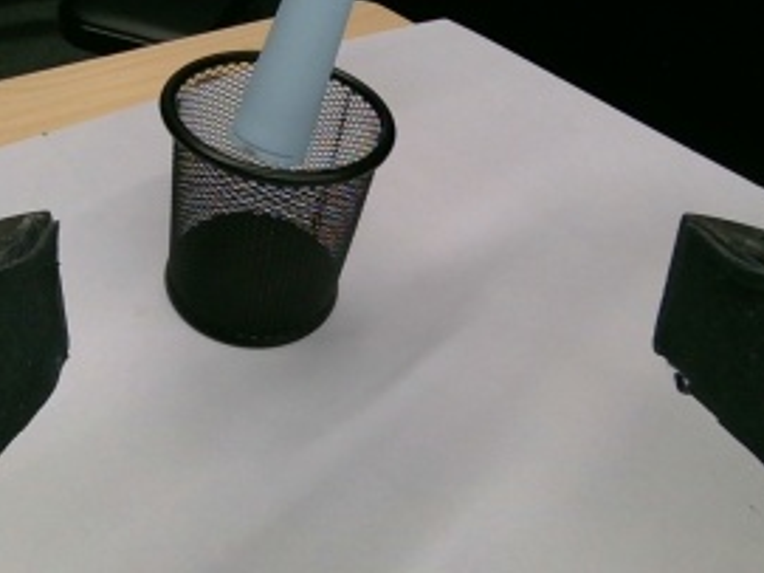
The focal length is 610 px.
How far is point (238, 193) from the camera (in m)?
0.214
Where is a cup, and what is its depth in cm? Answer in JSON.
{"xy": [266, 218], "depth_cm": 22.2}
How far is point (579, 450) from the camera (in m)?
0.263
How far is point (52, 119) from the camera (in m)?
0.401
